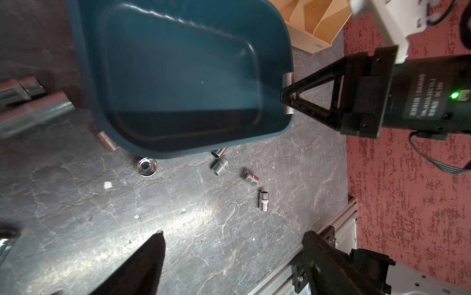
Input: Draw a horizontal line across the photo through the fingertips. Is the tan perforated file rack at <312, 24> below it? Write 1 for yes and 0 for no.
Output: 0
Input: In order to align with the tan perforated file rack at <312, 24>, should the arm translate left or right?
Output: right
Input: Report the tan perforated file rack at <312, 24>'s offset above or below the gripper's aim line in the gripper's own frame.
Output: up by 5.6 inches
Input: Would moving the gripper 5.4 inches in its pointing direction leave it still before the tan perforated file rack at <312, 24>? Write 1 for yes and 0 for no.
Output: 1
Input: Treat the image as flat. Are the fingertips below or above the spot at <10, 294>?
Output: above
